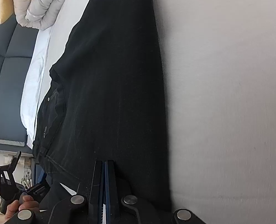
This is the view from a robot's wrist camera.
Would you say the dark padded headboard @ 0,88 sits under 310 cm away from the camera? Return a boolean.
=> true
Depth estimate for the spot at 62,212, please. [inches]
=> Estimated at 2.4 in.
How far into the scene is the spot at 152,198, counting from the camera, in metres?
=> The camera is 0.091 m from the spot at 152,198.
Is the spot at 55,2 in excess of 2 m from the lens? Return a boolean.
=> false
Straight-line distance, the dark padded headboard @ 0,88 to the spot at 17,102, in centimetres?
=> Roughly 24.6 cm.
